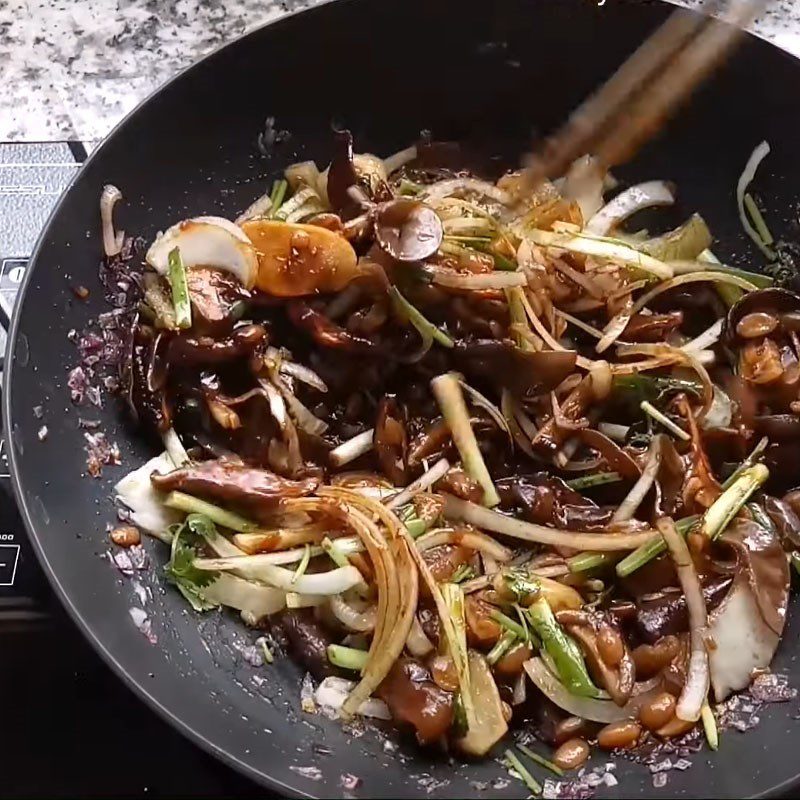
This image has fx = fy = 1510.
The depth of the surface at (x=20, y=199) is 573 mm.
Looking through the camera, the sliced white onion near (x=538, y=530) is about 501 mm away.
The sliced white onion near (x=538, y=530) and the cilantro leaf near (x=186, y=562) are 116 mm apart.
